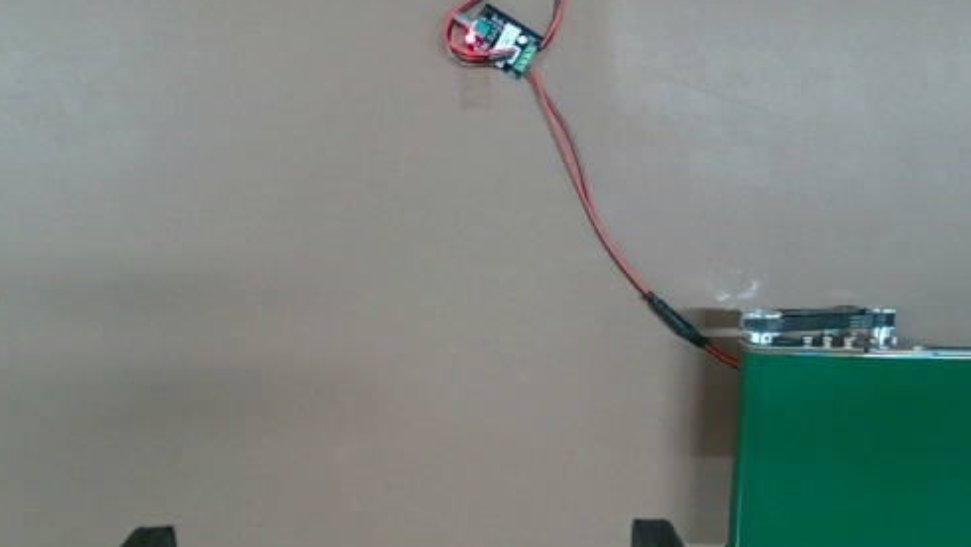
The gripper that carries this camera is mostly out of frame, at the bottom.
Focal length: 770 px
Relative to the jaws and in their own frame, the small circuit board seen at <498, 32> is 0.039 metres to the right, 0.184 metres up and 0.406 metres forward.
